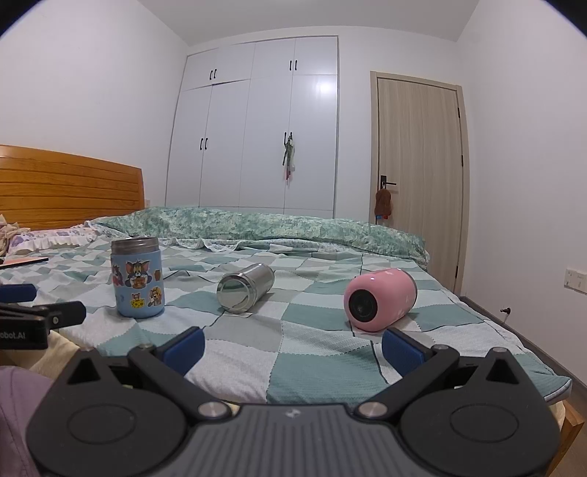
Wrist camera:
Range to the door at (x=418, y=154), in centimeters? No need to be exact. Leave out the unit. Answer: 210
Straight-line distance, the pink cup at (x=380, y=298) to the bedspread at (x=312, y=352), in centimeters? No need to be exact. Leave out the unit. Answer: 12
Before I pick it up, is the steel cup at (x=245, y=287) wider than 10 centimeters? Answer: no
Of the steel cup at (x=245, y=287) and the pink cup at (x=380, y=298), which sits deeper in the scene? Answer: steel cup
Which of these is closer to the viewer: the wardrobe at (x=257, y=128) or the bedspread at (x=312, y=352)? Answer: bedspread
